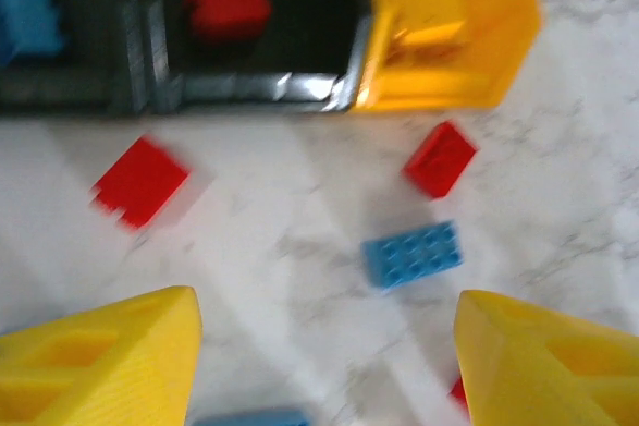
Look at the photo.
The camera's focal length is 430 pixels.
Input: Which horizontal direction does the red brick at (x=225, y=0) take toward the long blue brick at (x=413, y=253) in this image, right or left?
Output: right
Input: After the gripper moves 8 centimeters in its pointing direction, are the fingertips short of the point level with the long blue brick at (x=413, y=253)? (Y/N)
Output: Y
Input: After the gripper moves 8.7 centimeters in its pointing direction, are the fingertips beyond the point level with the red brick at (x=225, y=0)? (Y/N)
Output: N
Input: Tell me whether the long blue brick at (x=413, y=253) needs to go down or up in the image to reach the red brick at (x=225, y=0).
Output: up
